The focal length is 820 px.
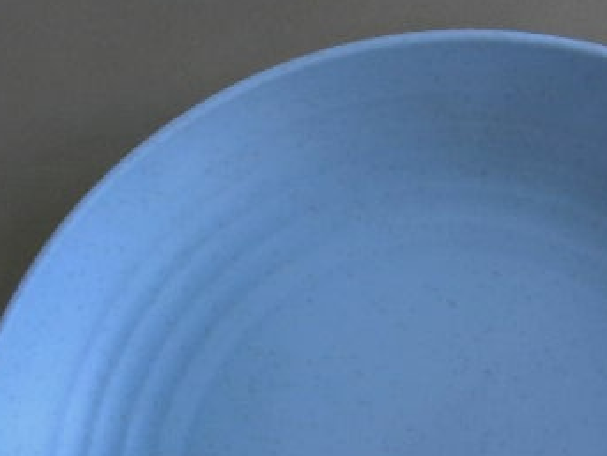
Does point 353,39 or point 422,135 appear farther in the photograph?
point 353,39

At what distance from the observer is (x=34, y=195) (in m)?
0.225

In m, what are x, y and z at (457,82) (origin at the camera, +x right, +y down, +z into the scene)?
(0.034, -0.033, 0.185)

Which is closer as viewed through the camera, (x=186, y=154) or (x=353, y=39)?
(x=186, y=154)

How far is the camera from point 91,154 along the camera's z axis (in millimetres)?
224

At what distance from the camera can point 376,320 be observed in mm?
203

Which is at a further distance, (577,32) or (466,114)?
(577,32)

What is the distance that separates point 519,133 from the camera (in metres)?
0.189

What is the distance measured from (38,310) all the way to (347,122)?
8.4 cm

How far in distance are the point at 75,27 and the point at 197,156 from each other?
0.066m

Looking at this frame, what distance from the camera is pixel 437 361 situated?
199 millimetres

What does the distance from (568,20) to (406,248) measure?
0.072 meters

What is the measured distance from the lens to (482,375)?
0.648 ft

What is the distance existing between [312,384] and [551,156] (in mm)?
79

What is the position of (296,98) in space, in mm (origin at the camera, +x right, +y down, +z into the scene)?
(-2, -30, 189)

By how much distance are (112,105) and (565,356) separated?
0.443 feet

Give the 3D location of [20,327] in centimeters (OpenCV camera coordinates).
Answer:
(-6.5, 2.3, 18.6)

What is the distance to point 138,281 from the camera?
20.0 centimetres

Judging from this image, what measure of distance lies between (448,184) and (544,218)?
0.024 metres

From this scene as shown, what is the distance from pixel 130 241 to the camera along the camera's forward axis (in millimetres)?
196

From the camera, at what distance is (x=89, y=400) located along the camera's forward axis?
200mm
